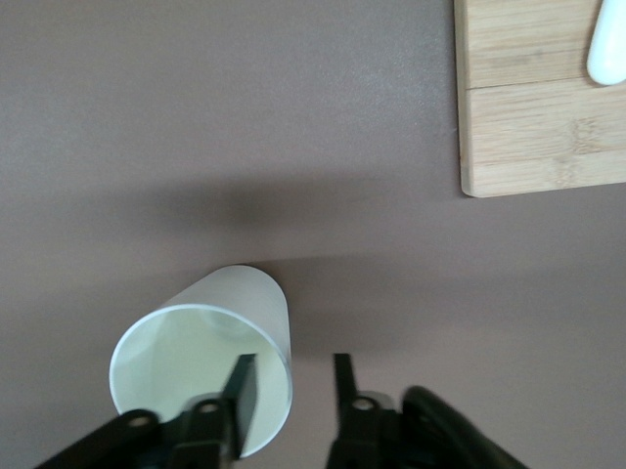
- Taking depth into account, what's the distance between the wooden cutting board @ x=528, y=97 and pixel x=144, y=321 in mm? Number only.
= 205
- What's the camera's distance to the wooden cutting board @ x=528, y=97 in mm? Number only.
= 185
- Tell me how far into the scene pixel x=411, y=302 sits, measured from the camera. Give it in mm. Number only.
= 229
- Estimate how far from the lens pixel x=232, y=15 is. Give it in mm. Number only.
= 193
